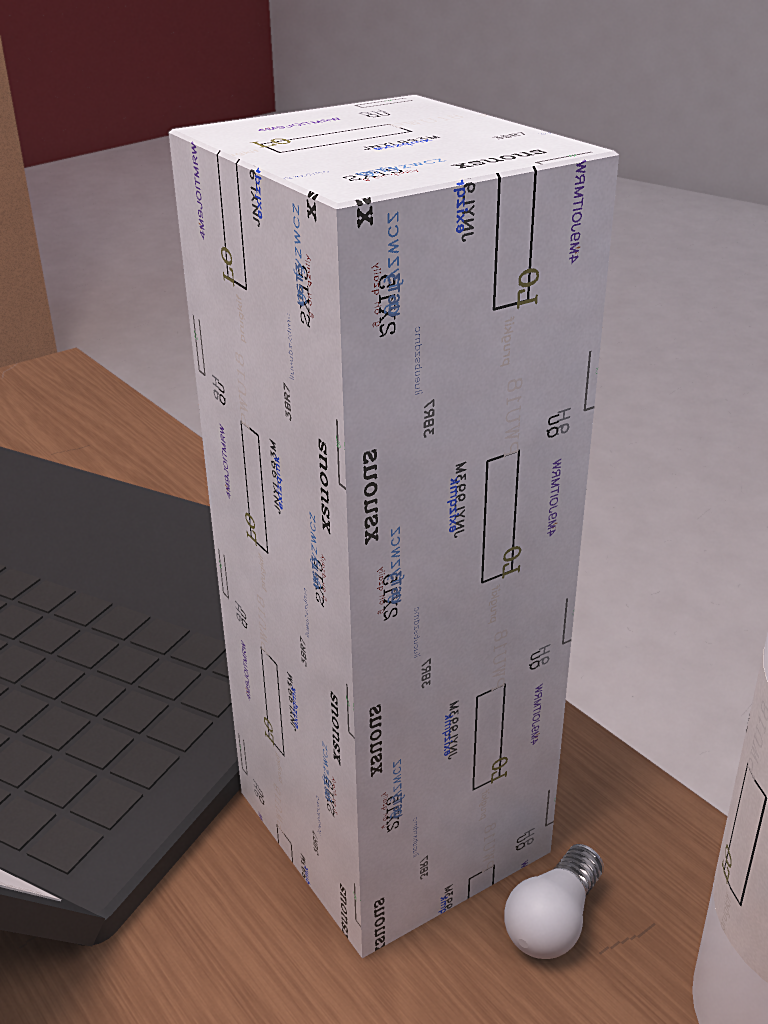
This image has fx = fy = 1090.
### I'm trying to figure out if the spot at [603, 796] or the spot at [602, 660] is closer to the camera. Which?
the spot at [603, 796]

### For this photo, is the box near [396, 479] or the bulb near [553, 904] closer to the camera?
the box

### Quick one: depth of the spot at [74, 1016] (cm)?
about 29.6 cm

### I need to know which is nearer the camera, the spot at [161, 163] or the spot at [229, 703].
the spot at [229, 703]

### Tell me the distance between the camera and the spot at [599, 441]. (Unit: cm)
about 202.0 cm

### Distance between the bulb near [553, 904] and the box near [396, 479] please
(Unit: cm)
about 13.8 cm

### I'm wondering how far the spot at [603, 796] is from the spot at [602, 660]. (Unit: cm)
about 114.7 cm

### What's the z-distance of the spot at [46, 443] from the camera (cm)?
about 58.0 cm

